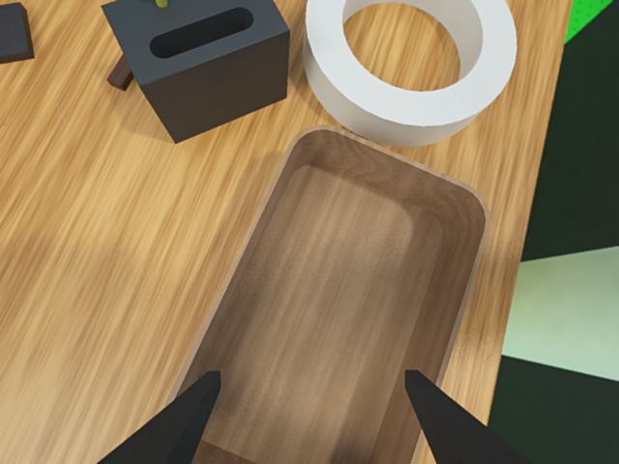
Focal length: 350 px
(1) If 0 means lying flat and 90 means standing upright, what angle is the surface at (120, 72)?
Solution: 0°.
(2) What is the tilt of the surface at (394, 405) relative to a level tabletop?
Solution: 90°.
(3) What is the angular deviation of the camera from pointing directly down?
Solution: 12°.
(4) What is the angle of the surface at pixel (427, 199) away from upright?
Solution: 0°.
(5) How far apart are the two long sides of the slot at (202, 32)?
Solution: 0.4 inches.
